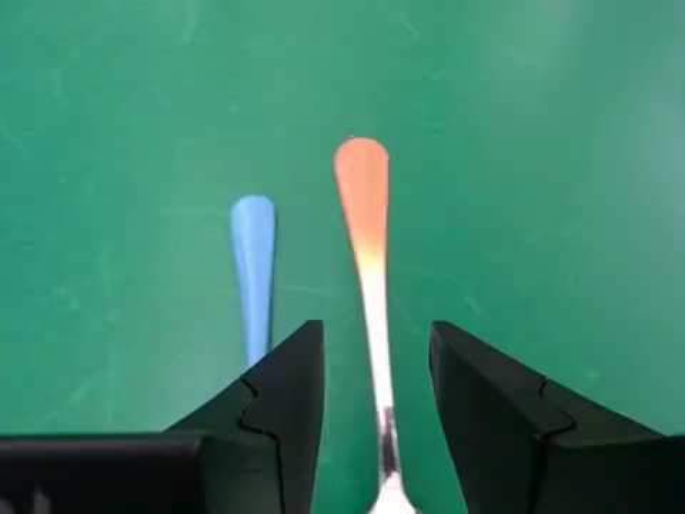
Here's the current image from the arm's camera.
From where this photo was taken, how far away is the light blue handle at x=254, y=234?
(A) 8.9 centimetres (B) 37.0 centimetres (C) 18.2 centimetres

C

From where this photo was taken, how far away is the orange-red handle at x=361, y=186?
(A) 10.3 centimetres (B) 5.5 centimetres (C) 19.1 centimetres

C

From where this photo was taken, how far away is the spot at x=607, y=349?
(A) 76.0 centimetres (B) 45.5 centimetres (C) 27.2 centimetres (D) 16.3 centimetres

D

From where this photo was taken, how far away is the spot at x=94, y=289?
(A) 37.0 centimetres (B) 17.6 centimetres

B

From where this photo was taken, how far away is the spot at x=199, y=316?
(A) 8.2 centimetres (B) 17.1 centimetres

B

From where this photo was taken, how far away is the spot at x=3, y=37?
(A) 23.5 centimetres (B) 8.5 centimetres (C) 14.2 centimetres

A

